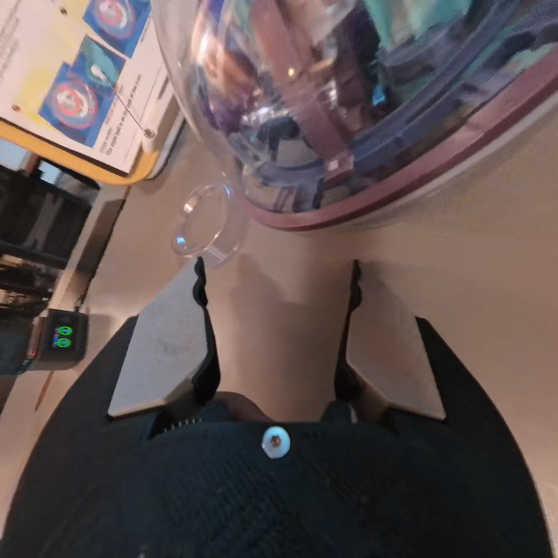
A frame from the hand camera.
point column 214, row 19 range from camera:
0.075 m
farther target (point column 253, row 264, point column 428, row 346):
point column 253, row 264
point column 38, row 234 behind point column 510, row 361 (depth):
1.509 m
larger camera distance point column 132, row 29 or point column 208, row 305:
point column 132, row 29
